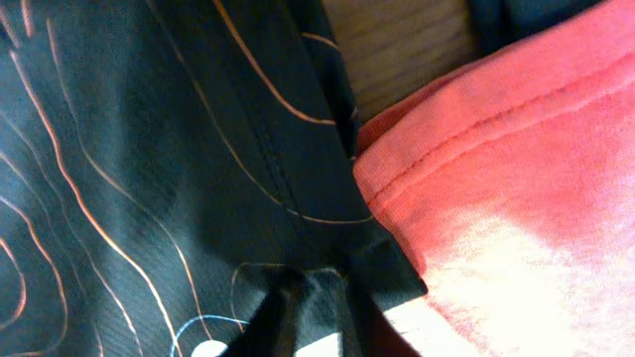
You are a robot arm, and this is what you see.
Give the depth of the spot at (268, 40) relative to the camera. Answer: approx. 7.8 centimeters
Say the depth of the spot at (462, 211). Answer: approx. 9.1 centimeters
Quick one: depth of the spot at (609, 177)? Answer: approx. 7.8 centimeters
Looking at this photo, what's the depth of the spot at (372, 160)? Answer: approx. 8.5 centimeters
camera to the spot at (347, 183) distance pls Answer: approx. 8.9 centimeters
